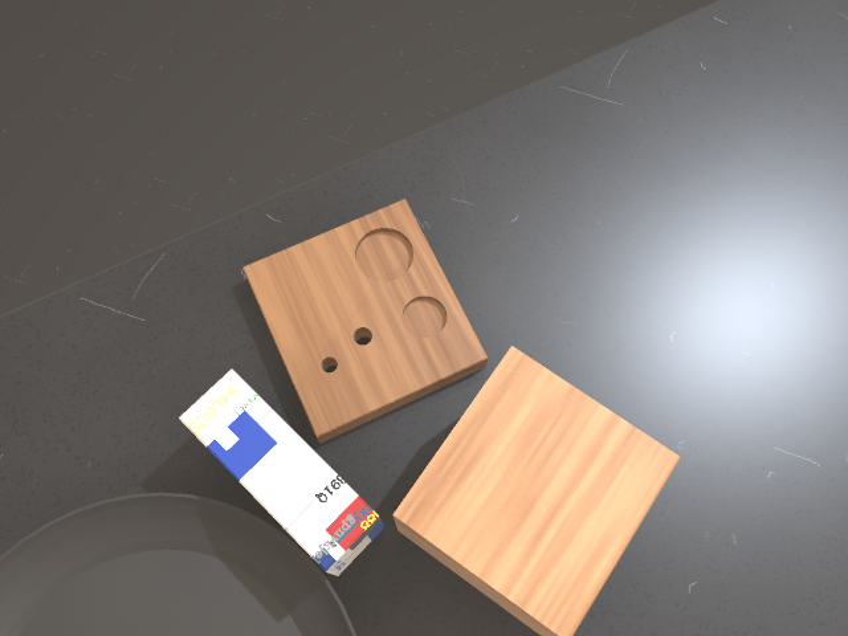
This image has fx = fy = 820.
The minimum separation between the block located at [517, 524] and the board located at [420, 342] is 1 cm.
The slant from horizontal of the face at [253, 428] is 0°.
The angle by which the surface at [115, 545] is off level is 33°.
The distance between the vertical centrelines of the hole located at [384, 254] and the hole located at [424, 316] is 3 cm.
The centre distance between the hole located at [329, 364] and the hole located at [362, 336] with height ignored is 2 cm.
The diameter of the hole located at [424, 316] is 2 cm.
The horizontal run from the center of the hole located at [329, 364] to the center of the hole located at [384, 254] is 6 cm.
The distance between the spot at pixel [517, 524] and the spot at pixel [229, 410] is 11 cm.
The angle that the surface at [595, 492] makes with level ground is 0°.
